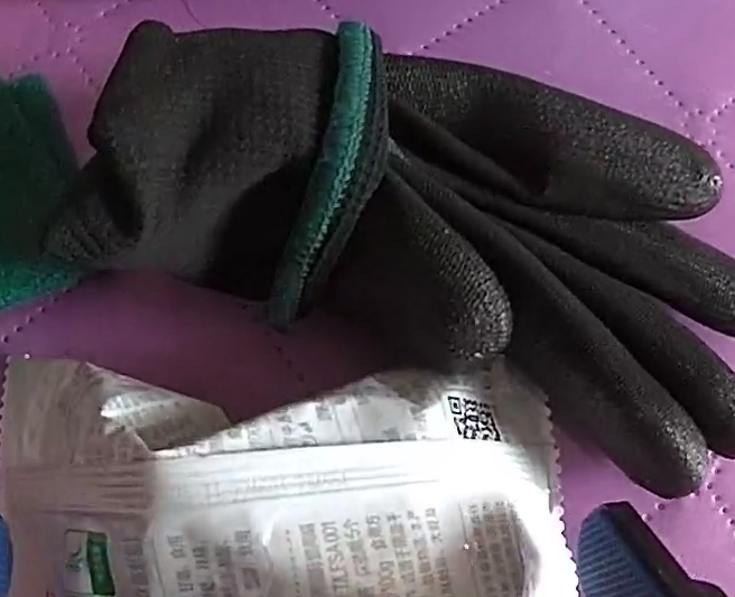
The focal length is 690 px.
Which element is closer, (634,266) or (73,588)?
(73,588)

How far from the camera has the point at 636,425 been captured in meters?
0.121

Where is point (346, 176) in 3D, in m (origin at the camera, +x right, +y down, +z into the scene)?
(-0.003, -0.020, 0.110)

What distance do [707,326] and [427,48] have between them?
0.094 metres

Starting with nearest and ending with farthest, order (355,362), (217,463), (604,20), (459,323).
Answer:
(217,463) < (459,323) < (355,362) < (604,20)

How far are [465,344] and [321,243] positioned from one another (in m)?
0.030

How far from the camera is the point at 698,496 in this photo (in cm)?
14.1

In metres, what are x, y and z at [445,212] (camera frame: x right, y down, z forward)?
(0.014, -0.015, 0.120)

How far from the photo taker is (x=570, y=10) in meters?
0.169

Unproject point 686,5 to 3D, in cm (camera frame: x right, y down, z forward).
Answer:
(9.4, -8.4, 17.2)

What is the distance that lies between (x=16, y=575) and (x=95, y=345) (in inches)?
2.08

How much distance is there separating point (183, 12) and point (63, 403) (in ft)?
0.340

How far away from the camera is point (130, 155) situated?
0.323 ft

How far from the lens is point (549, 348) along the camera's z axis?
0.121 m

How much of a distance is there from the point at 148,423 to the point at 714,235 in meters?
0.135

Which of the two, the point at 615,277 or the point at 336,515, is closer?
the point at 336,515

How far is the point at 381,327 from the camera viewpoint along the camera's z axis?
12.6cm

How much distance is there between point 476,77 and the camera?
12.9cm

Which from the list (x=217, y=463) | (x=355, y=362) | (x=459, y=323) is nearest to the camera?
(x=217, y=463)

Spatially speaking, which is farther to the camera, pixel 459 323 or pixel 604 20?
pixel 604 20

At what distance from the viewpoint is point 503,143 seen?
127mm

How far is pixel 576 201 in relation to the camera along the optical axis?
0.412 feet

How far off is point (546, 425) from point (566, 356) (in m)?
0.024
